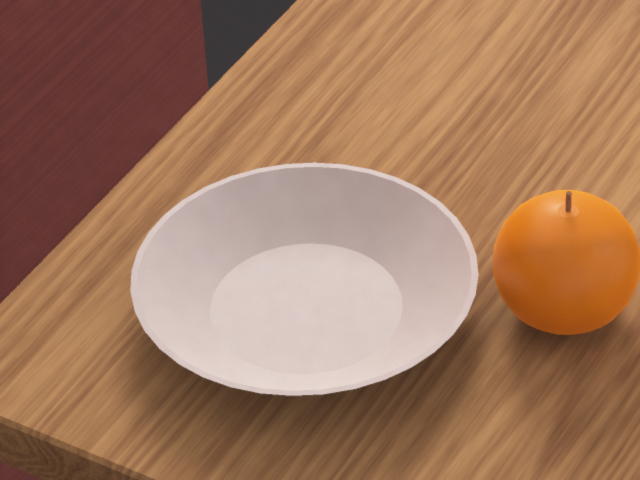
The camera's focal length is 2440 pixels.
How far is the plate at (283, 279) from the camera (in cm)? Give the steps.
Physical size ≈ 15.3 cm
Edges: (131, 279), (477, 279)
Size in the image = 477 - 131 = 346 px
Depth = focal length · physical size / size in the image = 2440 · 15.3 / 346 = 107.9 cm
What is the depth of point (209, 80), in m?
2.39
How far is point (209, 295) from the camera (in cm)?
110.1
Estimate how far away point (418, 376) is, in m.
1.06
